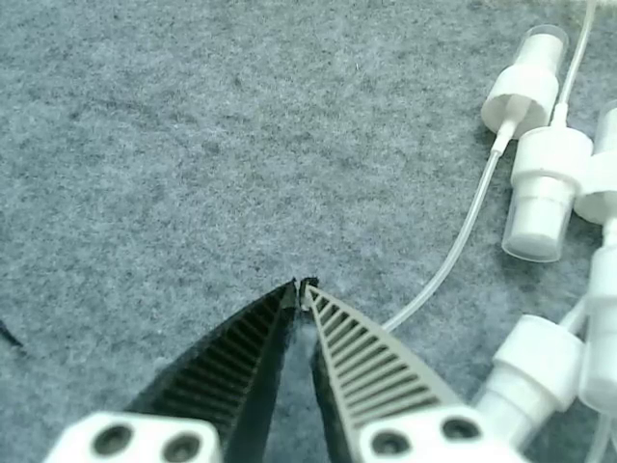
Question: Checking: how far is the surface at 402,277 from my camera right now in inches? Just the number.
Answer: 5.8

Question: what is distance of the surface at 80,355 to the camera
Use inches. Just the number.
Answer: 5.6

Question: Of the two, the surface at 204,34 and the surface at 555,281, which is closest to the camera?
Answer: surface at 555,281

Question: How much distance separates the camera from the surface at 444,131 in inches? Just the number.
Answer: 6.6

